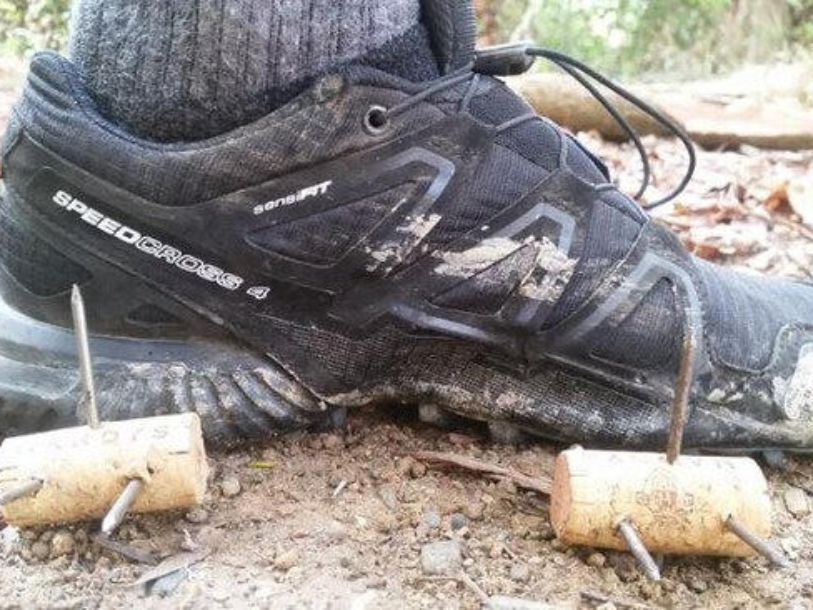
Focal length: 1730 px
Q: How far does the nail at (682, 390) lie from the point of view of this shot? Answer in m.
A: 0.396 meters
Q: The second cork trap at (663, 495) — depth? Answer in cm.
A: 39.0 centimeters
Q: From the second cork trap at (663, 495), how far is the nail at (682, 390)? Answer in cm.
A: 2.5 centimeters
